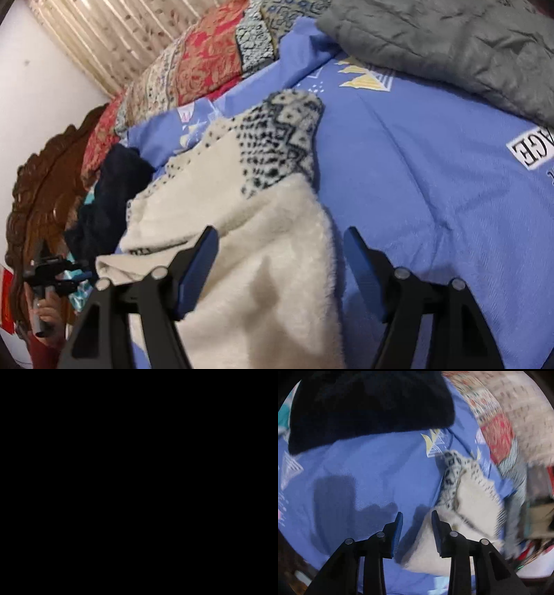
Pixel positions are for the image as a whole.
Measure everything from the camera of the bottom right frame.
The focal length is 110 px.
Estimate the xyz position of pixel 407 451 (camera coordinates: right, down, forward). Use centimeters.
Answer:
(-2.1, -9.2, 25.3)

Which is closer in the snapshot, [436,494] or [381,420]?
[381,420]

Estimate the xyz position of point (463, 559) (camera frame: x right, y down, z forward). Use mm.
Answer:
(30, 45, 52)

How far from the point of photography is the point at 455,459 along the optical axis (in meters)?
0.25

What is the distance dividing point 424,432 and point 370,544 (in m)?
0.31

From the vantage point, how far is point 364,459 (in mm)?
201

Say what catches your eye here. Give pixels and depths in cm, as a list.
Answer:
- dark navy garment (368, 405): 13.6 cm
- sheet (364, 467): 19.9 cm

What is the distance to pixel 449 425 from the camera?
0.28 m

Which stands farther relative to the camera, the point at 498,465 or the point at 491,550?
the point at 498,465

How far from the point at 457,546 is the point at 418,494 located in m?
0.18

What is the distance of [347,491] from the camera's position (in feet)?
0.57

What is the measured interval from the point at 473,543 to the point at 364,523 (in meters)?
0.18

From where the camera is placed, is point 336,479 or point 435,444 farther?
point 435,444

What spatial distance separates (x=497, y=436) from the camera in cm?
37.8

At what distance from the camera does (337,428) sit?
0.13 meters

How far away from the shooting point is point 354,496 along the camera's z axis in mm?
179

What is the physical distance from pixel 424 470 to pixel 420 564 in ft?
0.69

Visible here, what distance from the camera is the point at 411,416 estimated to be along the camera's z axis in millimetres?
203
